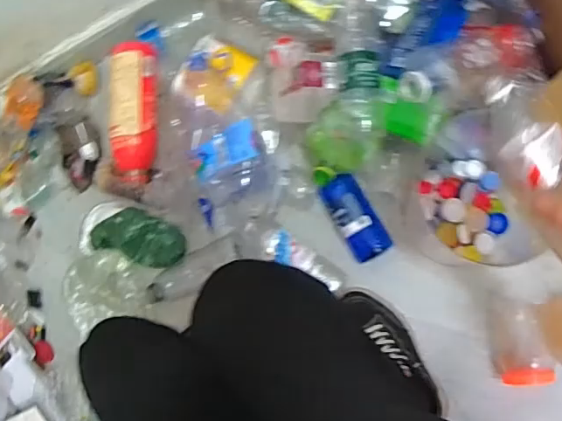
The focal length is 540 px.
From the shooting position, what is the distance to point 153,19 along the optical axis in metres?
0.952

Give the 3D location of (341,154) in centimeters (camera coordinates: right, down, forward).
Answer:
(9.8, -8.9, 84.7)

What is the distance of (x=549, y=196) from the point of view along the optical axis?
467 millimetres

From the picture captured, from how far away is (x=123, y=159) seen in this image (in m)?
0.834

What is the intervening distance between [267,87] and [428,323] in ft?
1.529

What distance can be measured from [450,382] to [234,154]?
0.504 m

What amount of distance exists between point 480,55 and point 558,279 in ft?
1.441

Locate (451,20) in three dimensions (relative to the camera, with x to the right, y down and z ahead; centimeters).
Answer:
(25.6, -29.2, 75.6)

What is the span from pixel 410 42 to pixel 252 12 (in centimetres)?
26.9

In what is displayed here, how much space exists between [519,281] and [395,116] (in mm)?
374

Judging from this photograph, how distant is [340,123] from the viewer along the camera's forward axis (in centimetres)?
81.3

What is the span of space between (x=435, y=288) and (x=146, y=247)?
475 millimetres

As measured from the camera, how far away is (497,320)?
834 mm

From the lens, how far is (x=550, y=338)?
0.823 meters

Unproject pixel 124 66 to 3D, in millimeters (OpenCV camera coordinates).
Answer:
(-264, -210, 822)

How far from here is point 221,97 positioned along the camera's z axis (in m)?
0.817

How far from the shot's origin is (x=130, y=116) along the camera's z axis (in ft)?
2.685

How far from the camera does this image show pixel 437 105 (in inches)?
28.45
